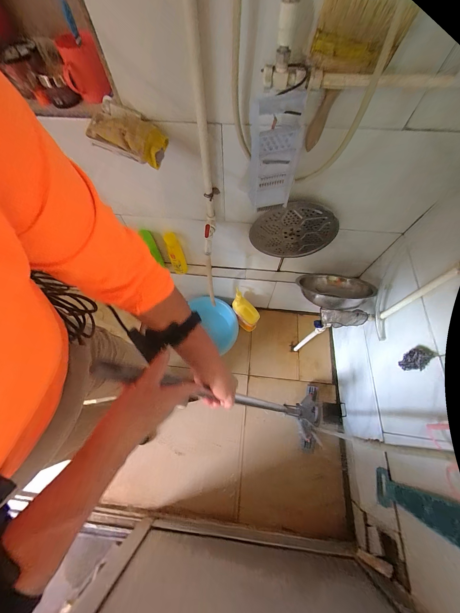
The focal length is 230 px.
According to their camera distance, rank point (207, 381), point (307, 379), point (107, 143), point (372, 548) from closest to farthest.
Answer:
point (207, 381), point (107, 143), point (372, 548), point (307, 379)

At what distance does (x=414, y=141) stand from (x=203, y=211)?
0.558 meters

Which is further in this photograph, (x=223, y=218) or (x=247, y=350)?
(x=247, y=350)

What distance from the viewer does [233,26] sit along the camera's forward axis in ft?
1.361

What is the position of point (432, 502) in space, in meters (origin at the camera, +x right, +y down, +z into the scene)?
(0.493, 0.478, 0.571)

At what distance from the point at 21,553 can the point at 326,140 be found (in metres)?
0.748

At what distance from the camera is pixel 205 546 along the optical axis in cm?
78.0

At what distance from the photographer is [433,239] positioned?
76.7 centimetres

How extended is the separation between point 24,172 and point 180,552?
105.6cm

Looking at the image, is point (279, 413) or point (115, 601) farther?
point (279, 413)

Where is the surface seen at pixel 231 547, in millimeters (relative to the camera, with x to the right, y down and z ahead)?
(3, 836, 797)

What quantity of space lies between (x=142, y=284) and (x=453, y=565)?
3.745 ft

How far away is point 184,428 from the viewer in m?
1.075

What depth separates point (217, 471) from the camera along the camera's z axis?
976 mm

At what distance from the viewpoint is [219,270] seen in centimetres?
105.3

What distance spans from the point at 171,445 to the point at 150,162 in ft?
3.553

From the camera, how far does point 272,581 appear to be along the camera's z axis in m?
0.668

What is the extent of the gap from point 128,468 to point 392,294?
4.053 feet

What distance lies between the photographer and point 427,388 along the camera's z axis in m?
0.719

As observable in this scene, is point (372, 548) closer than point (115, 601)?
No

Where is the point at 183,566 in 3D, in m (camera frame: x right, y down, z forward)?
(-0.139, 0.771, 0.679)

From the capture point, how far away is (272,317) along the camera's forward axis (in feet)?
4.339

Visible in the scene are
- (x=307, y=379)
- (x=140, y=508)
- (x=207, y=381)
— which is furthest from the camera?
(x=307, y=379)
